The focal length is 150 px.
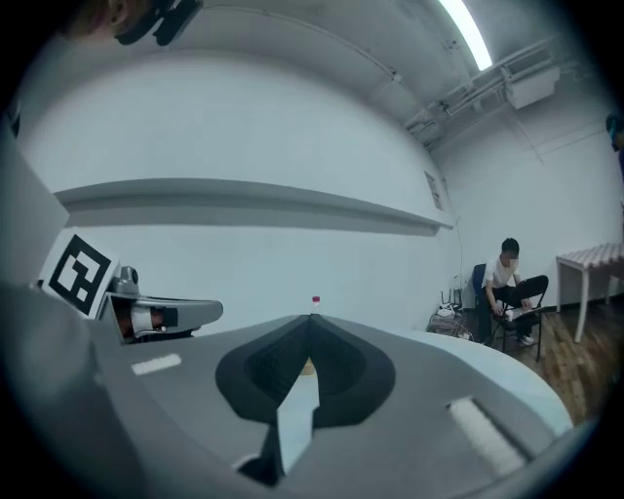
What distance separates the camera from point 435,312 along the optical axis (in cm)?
144.8

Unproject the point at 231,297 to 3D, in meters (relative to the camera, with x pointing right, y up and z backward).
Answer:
(-0.379, -0.240, -0.622)

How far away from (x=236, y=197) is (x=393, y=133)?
76.99 inches

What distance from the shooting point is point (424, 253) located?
147.5 centimetres

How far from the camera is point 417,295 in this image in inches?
50.70

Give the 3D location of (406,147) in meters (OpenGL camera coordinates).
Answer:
(1.207, 1.277, -1.492)

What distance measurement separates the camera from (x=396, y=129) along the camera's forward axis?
1521mm

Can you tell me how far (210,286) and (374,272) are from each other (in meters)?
1.050

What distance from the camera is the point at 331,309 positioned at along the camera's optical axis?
0.844 metres

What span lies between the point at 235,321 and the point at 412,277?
1.527 metres

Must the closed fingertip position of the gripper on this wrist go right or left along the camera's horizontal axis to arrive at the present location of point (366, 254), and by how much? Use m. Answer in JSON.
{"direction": "right", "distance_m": 0.402}

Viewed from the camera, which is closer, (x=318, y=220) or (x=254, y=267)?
(x=254, y=267)

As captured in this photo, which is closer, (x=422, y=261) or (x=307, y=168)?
(x=307, y=168)

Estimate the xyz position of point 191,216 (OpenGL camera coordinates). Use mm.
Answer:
(-588, 146, -593)

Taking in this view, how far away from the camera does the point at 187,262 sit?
557 millimetres

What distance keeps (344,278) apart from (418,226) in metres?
1.284

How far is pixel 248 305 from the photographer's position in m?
0.650

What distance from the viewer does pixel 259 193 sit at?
2.298ft

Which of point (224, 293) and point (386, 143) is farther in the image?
point (386, 143)

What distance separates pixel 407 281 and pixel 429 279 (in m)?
0.551

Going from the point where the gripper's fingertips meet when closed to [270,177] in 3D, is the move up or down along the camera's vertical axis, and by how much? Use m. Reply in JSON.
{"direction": "up", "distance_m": 0.376}

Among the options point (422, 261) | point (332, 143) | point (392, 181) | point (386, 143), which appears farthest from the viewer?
point (422, 261)

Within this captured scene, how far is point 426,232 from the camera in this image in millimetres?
1600

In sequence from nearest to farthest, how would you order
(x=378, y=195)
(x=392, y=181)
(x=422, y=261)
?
(x=378, y=195) → (x=392, y=181) → (x=422, y=261)

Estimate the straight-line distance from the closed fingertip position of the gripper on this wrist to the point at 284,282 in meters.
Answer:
0.672

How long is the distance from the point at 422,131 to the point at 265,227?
2942 millimetres

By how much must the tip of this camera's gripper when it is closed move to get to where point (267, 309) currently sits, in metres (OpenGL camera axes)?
(-0.216, -0.261, -0.581)
